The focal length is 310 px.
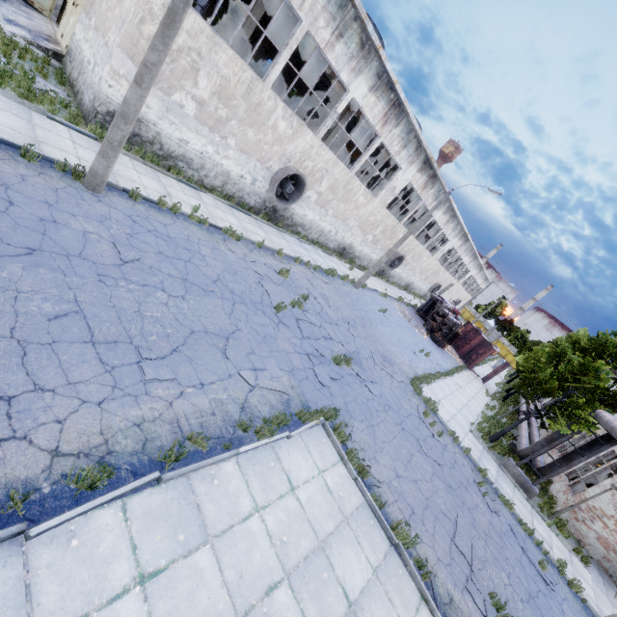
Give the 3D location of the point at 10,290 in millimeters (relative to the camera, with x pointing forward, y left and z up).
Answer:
(5121, 4953, 296)

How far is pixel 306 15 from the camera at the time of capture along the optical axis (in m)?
12.2

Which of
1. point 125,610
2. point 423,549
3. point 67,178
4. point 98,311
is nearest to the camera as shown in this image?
point 125,610

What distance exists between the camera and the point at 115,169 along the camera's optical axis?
1056 cm

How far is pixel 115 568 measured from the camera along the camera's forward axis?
11.9ft

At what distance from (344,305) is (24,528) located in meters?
15.4

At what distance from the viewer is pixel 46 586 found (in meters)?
3.19

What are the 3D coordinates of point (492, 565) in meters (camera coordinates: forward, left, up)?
(8.99, -5.35, -7.49)

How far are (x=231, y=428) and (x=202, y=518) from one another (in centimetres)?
171

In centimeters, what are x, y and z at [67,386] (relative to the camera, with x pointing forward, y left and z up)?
(468, 365, -118)

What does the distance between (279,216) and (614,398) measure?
1951 cm

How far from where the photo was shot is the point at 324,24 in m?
12.8

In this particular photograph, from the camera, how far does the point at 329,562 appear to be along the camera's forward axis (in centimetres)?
554

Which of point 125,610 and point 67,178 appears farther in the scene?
point 67,178

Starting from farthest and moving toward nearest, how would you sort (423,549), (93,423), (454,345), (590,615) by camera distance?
(454,345), (590,615), (423,549), (93,423)

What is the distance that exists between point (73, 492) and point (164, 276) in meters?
5.44

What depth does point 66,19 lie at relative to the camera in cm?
1455

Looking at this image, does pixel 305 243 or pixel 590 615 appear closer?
pixel 590 615

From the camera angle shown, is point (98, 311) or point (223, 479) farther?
point (98, 311)

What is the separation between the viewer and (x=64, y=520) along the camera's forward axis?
3.52m

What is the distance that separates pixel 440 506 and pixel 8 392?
35.2 ft

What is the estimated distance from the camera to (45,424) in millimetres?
4156

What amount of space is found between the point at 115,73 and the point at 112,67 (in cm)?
32
